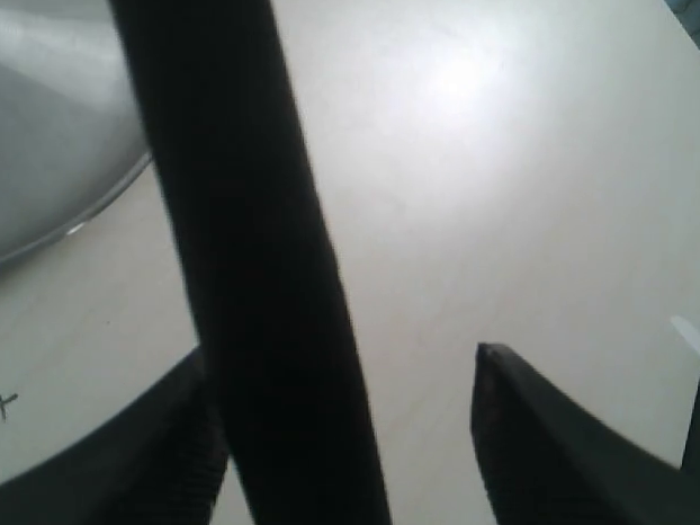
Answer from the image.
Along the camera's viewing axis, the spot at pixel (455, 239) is 12.7in out.
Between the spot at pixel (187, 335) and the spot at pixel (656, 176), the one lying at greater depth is the spot at pixel (656, 176).
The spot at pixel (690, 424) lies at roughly 15.7in from the camera.
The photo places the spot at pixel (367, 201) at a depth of 11.6in.
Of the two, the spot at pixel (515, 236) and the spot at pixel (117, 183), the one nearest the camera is the spot at pixel (117, 183).
